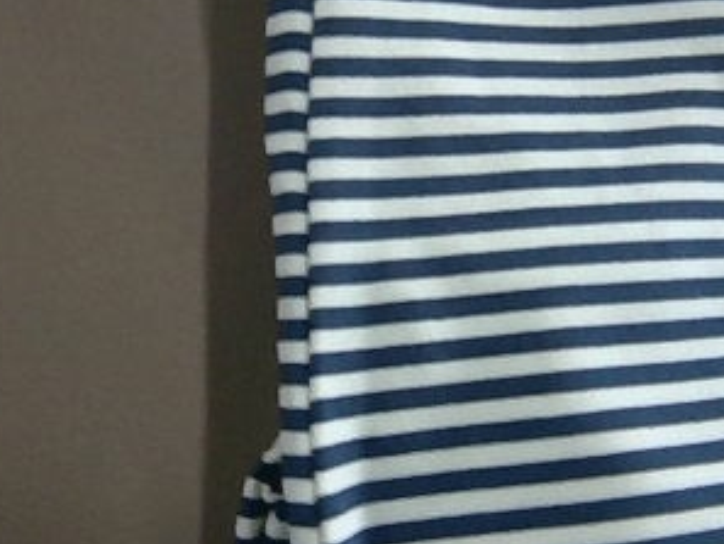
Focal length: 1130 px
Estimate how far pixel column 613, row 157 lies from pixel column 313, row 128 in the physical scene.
5.1 cm
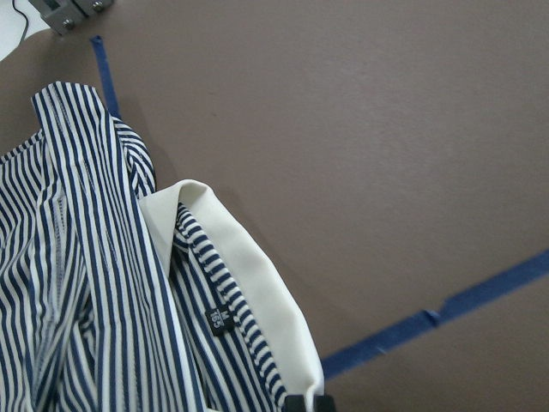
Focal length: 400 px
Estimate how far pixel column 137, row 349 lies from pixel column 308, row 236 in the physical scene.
10.7 cm
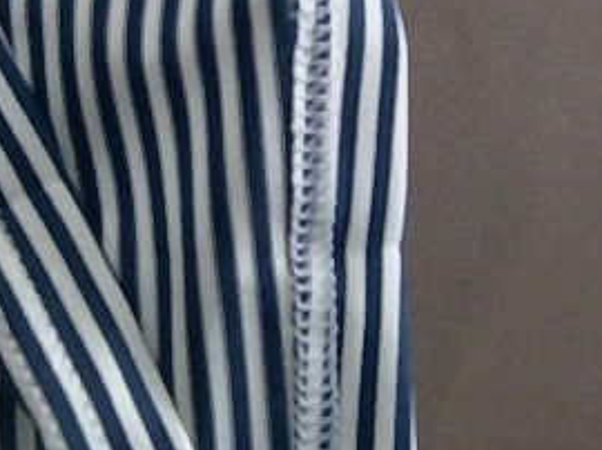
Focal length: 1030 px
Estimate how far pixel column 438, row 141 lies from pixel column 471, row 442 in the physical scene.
5.4 cm
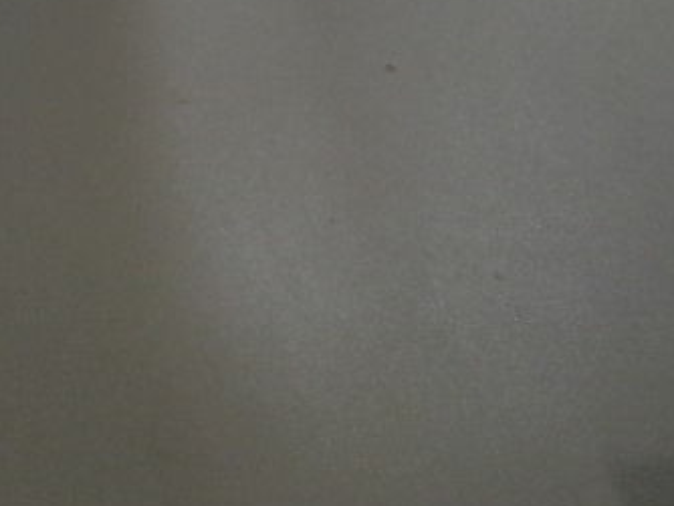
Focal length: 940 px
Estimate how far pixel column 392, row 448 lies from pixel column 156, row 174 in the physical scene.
8.9 cm
